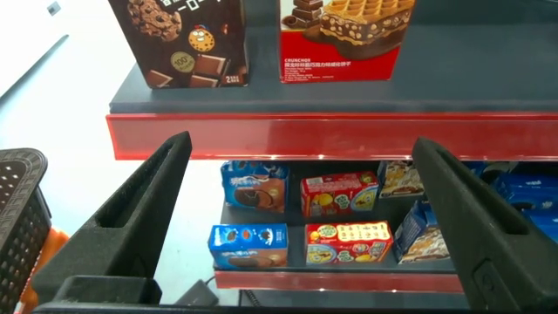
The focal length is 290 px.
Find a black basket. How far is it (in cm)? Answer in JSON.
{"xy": [17, 217], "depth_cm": 23.9}
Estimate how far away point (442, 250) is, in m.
0.490
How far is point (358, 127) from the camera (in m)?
0.228
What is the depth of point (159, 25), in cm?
20.4
